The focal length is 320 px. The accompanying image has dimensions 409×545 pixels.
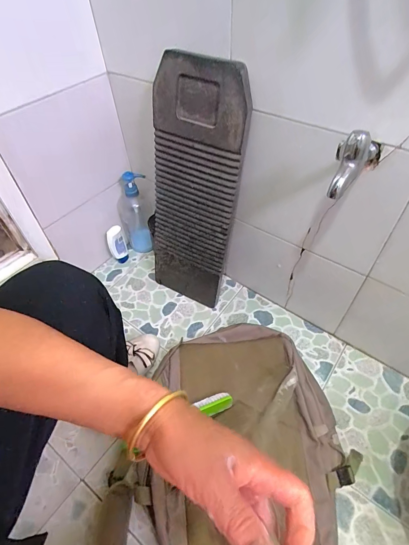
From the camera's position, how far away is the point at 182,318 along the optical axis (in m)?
0.834

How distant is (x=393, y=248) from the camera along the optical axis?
0.553m

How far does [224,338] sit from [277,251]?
0.240 m

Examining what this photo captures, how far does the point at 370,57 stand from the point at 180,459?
0.521 m

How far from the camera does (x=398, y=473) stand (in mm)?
615

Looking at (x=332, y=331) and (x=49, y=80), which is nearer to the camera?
(x=49, y=80)

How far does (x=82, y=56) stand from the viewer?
508mm

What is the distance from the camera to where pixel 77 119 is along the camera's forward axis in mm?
845

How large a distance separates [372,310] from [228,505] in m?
0.577

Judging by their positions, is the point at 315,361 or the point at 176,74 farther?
the point at 315,361

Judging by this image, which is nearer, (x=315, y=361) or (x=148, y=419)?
(x=148, y=419)

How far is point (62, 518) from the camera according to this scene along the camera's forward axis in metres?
0.570

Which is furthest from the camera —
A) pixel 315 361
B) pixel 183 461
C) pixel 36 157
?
pixel 36 157

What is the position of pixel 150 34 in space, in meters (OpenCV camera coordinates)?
(-0.095, -0.421, 0.557)

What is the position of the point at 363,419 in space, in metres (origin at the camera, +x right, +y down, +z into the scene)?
(0.341, 0.315, 0.675)

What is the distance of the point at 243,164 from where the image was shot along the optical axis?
0.609 m

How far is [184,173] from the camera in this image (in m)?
0.649

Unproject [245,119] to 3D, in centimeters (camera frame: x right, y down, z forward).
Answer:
(7.0, -25.7, 52.9)

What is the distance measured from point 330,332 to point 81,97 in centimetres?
82.0

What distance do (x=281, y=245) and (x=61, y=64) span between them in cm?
52.8

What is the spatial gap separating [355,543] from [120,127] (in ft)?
3.727

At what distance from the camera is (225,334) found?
29.80 inches

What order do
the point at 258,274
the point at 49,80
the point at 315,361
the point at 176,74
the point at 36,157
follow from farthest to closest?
the point at 36,157, the point at 258,274, the point at 315,361, the point at 49,80, the point at 176,74
